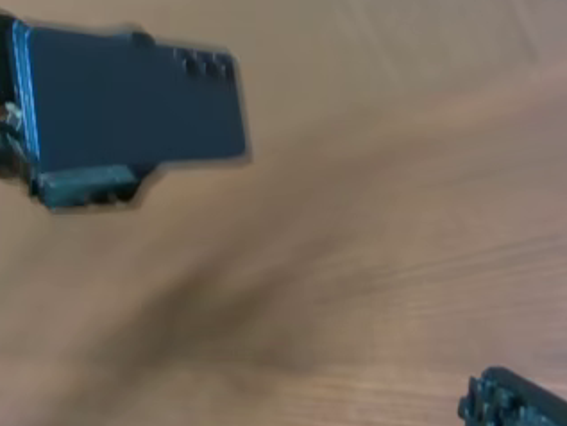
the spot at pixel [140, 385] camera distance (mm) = 505
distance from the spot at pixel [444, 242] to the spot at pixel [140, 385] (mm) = 281
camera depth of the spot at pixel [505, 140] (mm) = 520
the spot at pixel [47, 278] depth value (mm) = 894
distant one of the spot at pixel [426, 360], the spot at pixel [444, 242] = spot at pixel [444, 242]
